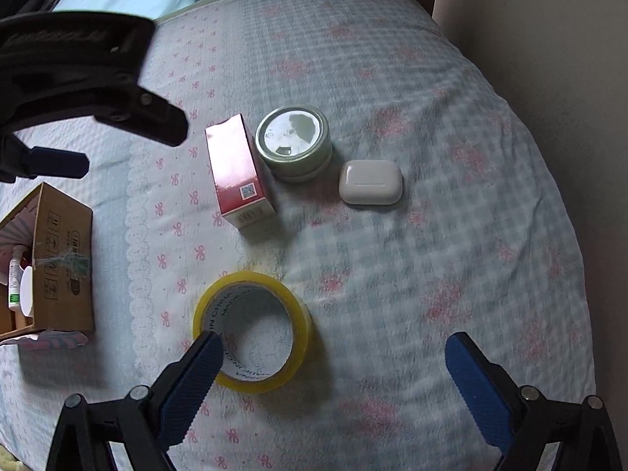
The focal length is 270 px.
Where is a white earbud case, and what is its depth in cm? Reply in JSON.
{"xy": [370, 182], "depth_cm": 23.6}
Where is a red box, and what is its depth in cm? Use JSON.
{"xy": [239, 171], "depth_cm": 21.9}
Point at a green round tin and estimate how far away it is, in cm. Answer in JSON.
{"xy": [295, 143], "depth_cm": 22.3}
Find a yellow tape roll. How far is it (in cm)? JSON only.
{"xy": [253, 331], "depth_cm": 22.9}
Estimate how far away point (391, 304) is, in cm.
22.6
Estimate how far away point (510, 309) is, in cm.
21.9
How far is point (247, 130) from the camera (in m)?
0.239
